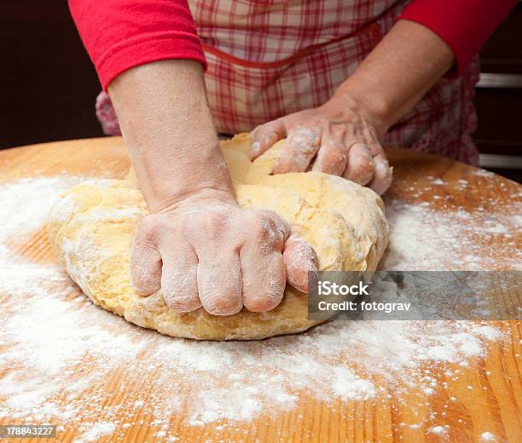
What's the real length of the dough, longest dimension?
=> 7.1 inches
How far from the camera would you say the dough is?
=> 21.5 inches
